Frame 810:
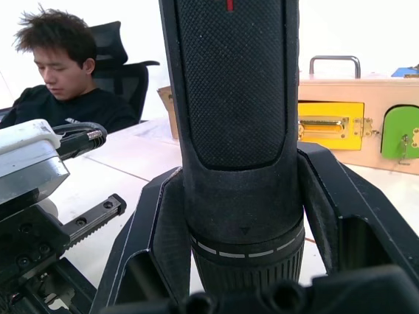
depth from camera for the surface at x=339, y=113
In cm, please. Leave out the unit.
39.3
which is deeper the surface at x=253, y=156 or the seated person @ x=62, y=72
seated person @ x=62, y=72
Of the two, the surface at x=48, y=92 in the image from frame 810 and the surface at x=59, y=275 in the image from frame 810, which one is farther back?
surface at x=48, y=92 in the image from frame 810
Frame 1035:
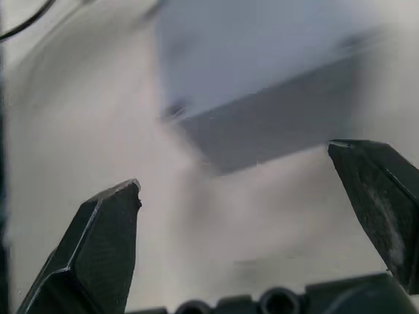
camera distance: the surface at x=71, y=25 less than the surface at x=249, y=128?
No.
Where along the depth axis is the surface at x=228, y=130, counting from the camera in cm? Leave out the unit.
10.5
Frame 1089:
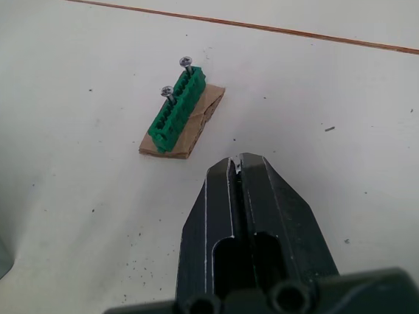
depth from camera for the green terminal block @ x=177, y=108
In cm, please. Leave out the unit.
13.6
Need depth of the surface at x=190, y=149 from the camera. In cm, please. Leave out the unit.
13.3
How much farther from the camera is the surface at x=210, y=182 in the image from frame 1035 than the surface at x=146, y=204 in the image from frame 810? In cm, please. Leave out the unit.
6.4
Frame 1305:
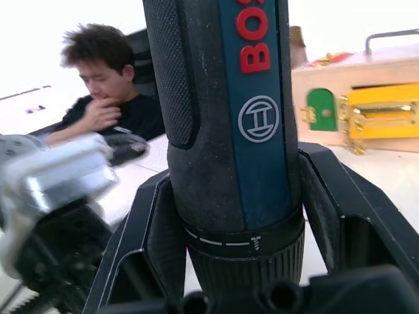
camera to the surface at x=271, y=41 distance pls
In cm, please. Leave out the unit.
6.4
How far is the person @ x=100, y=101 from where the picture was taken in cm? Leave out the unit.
87.1
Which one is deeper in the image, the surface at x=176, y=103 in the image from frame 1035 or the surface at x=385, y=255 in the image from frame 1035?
surface at x=176, y=103 in the image from frame 1035
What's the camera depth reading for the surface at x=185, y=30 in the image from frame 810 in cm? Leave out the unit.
6.3
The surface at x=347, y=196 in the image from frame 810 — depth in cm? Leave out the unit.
6.3
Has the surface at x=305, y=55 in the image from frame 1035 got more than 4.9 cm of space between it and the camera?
Yes.
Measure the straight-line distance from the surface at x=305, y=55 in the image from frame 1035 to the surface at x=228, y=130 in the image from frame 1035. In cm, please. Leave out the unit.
3.6
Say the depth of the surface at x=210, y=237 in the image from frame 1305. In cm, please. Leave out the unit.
7.6
